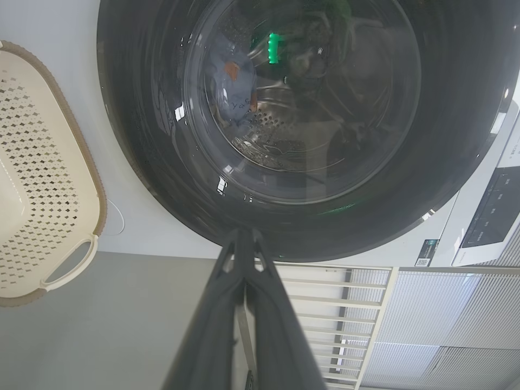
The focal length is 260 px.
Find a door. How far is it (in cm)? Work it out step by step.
Pixel: (149, 136)
Opposite edges: (114, 131), (489, 131)
Apparent size = 489 - 114 = 375 px
Real size: about 44.1 cm
Distance from the camera = focal length * real size / apparent size = 260 * 44.1 / 375 = 30.6 cm
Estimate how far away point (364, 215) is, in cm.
36.9
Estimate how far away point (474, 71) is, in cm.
25.0
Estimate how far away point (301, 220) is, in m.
0.389
